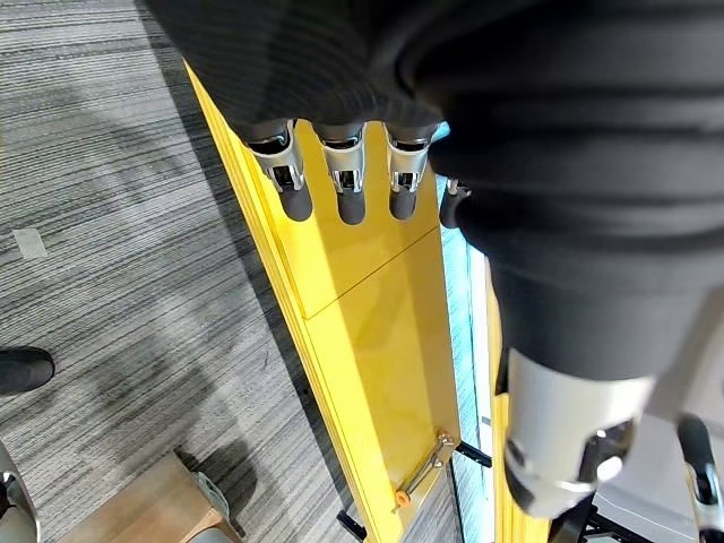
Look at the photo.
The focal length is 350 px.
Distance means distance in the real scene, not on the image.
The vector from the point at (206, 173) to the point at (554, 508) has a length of 696 mm.
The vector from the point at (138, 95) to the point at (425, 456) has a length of 1011 mm.
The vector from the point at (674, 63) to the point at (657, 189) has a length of 13 mm.
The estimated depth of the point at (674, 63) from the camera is 37 mm.
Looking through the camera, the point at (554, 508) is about 73 mm away.
